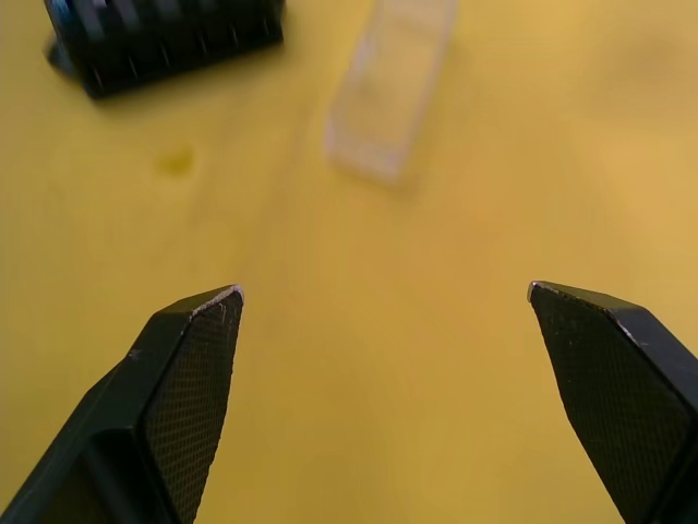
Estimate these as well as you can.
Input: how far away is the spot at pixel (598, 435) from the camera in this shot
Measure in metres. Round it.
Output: 0.08 metres.
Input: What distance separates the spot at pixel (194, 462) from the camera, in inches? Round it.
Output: 3 inches.
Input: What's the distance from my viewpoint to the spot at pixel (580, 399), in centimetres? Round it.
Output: 8 centimetres.
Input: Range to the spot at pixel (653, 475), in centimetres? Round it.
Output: 6 centimetres.
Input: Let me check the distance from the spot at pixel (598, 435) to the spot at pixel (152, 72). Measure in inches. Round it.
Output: 8 inches.
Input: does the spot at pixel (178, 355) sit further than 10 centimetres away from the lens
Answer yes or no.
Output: No.
